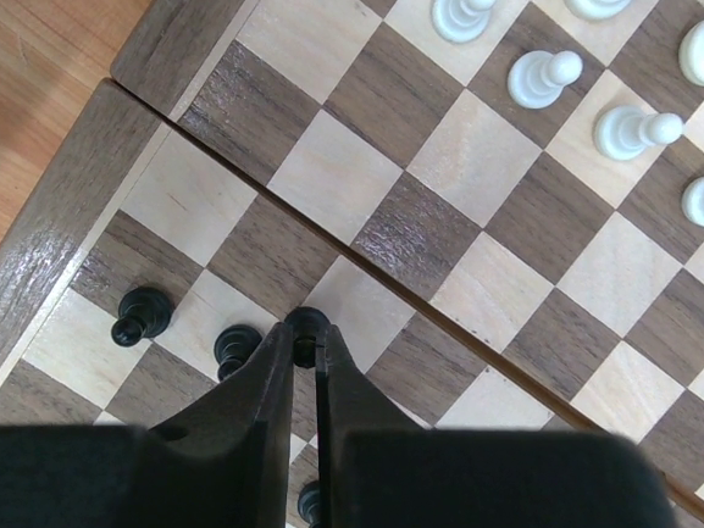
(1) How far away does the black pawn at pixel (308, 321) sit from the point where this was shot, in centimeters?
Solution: roughly 16.1 cm
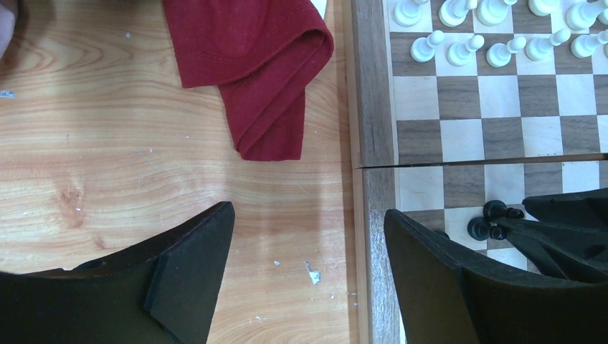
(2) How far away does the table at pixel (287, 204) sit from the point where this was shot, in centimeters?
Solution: roughly 21.9 cm
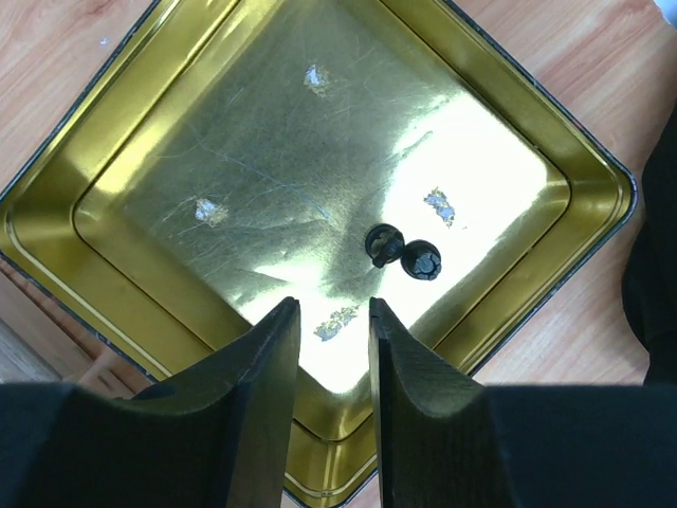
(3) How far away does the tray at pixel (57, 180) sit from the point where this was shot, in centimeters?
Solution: roughly 18.5 cm
